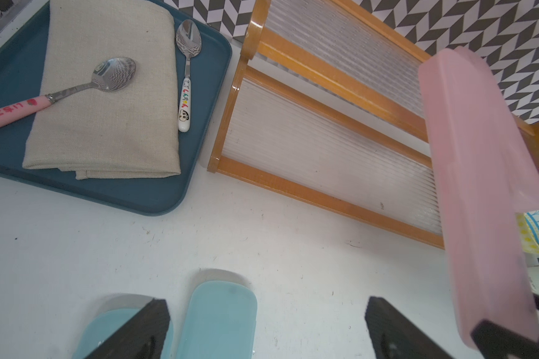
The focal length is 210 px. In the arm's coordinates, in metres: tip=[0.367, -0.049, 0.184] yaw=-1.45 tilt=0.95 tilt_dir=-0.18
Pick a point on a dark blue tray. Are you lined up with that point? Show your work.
Dark blue tray: pixel (6, 81)
Where the gripper would land if it went straight down: (201, 292)
Error right in the picture ≈ -0.250 m
Error up in the picture ≈ 0.219 m
Picture right, in the arm's axes = (cos(yaw), sin(yaw)) = (cos(-1.45), sin(-1.45)) = (0.121, -0.993)
Picture up, in the arm's axes = (-sin(yaw), cos(yaw)) = (0.993, 0.121)
Move = error right · picture right + error up · picture up = -0.250 · (0.121, -0.993) + 0.219 · (0.993, 0.121) = (0.187, 0.275) m
Goal = tip + move = (0.367, -0.049) + (0.187, 0.275) = (0.554, 0.226) m
Distance to move = √(0.187² + 0.275²) = 0.333 m
Lined up (within 0.02 m)? 0.333 ≥ 0.02, so no
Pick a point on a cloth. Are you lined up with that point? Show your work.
Cloth: pixel (102, 134)
Where the gripper would land if it went straight down: (201, 292)
Error right in the picture ≈ -0.134 m
Error up in the picture ≈ 0.159 m
Picture right, in the arm's axes = (cos(yaw), sin(yaw)) = (cos(-1.45), sin(-1.45)) = (0.121, -0.993)
Picture up, in the arm's axes = (-sin(yaw), cos(yaw)) = (0.993, 0.121)
Move = error right · picture right + error up · picture up = -0.134 · (0.121, -0.993) + 0.159 · (0.993, 0.121) = (0.142, 0.152) m
Goal = tip + move = (0.367, -0.049) + (0.142, 0.152) = (0.509, 0.103) m
Distance to move = √(0.142² + 0.152²) = 0.208 m
Lined up (within 0.02 m)? 0.208 ≥ 0.02, so no
